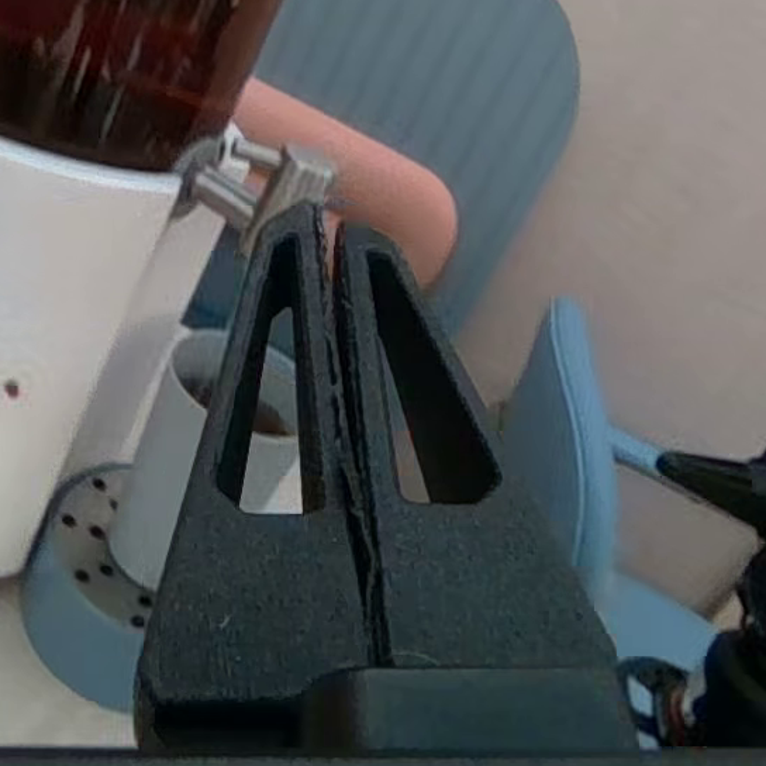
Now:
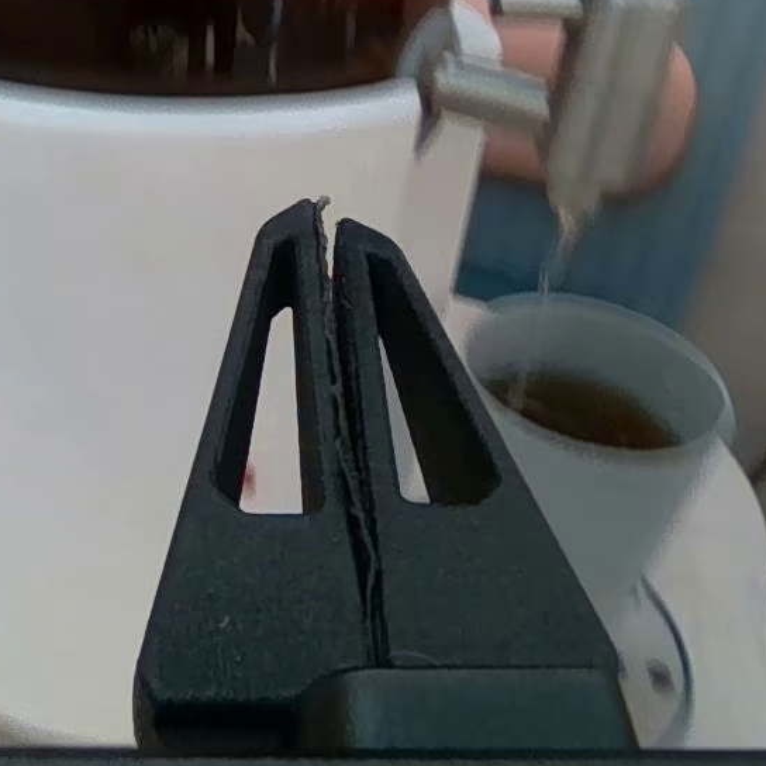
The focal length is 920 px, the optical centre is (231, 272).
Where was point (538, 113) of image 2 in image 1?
[248, 218]
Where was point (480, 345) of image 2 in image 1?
[182, 355]
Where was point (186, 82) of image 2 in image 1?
[46, 138]
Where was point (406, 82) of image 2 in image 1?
[175, 177]
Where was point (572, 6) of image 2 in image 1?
[275, 160]
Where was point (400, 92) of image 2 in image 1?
[171, 182]
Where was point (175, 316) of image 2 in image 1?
out of view
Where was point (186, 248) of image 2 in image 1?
[18, 235]
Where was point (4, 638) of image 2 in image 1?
out of view
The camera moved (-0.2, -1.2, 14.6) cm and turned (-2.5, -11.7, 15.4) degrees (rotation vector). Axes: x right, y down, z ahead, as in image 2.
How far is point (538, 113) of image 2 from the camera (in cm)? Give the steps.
Match in image 1: (248, 218)
Lens distortion: small
Corrected for the turn = (248, 218) rotated by (2.5, 11.7, -15.4) degrees = (416, 148)
Parallax in x = 416 − 538 = -122 px
Pixels from centre = 416 − 231 = 185 px
Depth = (focal length × move right − pixels from centre × move ahead) ÷ parallax = (920 × (-0.2) − 185 × 14.6) ÷ (-122) = (-184 − 2701) ÷ (-122) = -2885 ÷ (-122) = 23.6 cm
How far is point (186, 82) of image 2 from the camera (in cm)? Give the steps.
Match in image 1: (46, 138)
Lens distortion: small
Corrected for the turn = (46, 138) rotated by (2.5, 11.7, -15.4) degrees = (200, 129)
Parallax in y = 129 − 82 = 47 px
Pixels from centre = 129 − 272 = -143 px
Depth = (focal length × move down − pixels from centre × move ahead) ÷ parallax = (920 × (-1.2) − (-143) × 14.6) ÷ 47 = (-1104 − (-2087.8)) ÷ 47 = 983.8 ÷ 47 = 20.9 cm
